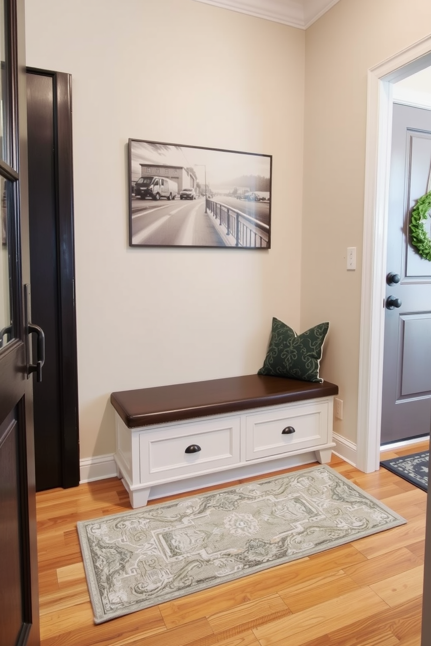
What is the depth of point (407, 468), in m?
2.459
